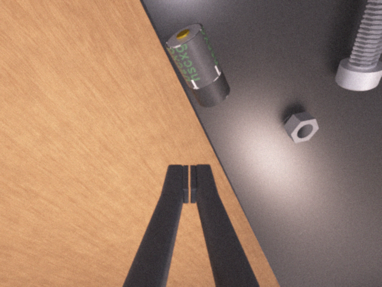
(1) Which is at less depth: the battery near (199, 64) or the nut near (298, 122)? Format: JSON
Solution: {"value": "battery"}
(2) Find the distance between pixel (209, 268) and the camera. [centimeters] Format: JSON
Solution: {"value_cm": 186.2}
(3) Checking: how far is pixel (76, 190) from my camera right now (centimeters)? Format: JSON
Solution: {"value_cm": 103.5}
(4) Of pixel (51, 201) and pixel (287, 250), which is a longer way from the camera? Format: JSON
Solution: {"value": "pixel (51, 201)"}
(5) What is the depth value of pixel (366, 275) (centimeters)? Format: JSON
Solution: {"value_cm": 69.3}
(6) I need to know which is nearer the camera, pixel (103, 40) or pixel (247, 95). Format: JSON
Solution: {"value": "pixel (247, 95)"}
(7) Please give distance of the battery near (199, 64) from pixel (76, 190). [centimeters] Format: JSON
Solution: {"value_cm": 105.0}
